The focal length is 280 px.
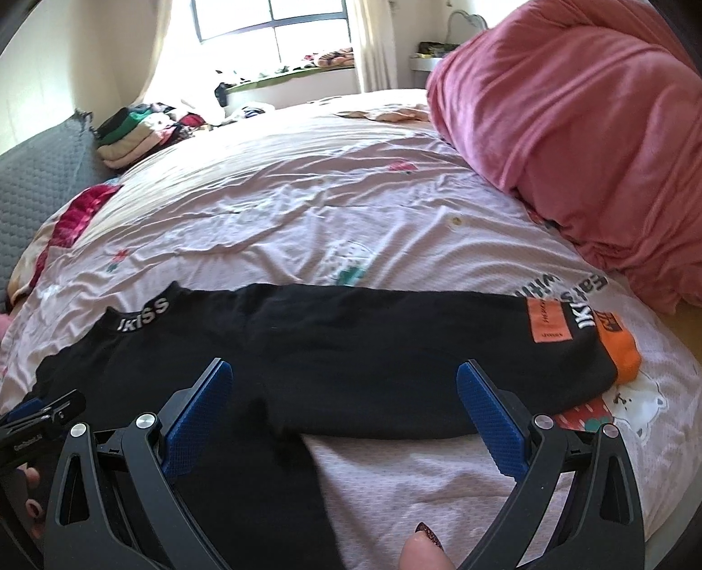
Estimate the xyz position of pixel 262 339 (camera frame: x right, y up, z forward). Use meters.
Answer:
(-0.081, -0.050, 0.242)

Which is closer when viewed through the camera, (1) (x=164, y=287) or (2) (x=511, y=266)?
(2) (x=511, y=266)

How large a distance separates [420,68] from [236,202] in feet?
9.32

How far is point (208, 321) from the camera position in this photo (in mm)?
272

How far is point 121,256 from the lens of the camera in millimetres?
429

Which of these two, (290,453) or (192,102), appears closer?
(290,453)

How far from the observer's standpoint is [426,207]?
1.249ft

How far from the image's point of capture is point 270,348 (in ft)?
0.77

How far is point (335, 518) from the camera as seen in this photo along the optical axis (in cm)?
12.9

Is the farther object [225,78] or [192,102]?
[225,78]

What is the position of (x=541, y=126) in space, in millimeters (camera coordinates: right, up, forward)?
(236, 195, 240)

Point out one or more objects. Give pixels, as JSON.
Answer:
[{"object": "orange cuff", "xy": [621, 351]}, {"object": "heaped rose-pink blanket", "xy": [587, 125]}]

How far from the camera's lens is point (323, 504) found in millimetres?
136

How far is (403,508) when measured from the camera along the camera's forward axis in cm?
11.8

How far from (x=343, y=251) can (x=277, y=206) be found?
18.3cm

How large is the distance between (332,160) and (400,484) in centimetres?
54.0

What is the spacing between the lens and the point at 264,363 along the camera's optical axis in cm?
22.4

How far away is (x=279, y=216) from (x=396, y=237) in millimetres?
190
